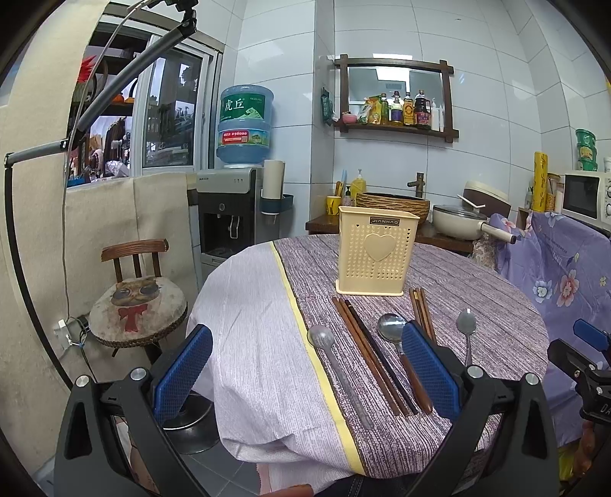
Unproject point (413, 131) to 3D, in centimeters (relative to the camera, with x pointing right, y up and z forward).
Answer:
(61.8, 71.9, 110.6)

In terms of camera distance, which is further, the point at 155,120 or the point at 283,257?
the point at 155,120

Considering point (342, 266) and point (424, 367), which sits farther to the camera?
point (342, 266)

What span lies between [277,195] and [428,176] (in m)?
0.912

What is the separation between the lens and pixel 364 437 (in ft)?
0.523

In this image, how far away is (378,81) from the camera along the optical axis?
3.642ft

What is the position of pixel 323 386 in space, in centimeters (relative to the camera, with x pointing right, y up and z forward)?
(1.8, -13.7, 22.1)

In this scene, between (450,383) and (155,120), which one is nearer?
(450,383)

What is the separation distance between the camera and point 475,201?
3.094 ft

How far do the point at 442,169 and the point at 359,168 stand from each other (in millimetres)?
515

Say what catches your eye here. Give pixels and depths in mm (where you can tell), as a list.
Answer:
- wooden chair [138,306]: 499 mm
- steel spoon [467,333]: 292 mm
- water dispenser [237,207]
- wooden-handled spoon [401,352]
- cream perforated utensil holder [374,252]: 393 mm
- round table [497,306]: 360 mm

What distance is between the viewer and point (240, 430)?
200 mm

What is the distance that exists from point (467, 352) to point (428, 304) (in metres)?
0.143

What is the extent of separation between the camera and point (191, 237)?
104.7 centimetres

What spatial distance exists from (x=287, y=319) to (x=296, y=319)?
0.046ft

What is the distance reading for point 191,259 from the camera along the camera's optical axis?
1.064 metres

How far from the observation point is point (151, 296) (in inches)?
21.79

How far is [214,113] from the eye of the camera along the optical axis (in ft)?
3.267
